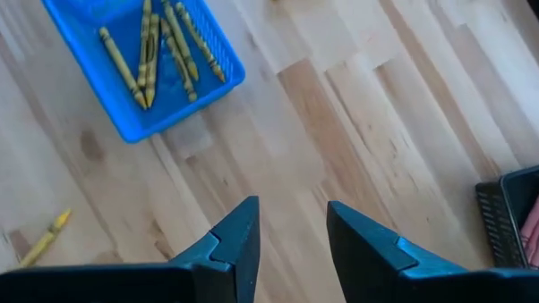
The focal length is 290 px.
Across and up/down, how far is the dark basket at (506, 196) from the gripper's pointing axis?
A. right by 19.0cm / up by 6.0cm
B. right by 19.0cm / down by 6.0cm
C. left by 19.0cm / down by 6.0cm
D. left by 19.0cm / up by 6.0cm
B
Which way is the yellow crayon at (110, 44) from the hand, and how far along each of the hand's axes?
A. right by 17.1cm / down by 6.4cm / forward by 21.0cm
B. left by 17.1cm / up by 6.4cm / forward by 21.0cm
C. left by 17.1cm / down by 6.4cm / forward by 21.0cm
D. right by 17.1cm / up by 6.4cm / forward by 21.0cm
B
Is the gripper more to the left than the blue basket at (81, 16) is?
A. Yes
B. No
B
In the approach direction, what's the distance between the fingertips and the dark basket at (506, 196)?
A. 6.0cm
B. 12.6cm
B
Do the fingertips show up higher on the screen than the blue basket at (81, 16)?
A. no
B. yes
A
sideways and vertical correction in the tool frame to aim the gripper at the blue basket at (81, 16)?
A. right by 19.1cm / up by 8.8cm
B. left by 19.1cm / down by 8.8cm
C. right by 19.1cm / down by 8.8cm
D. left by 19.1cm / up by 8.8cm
D
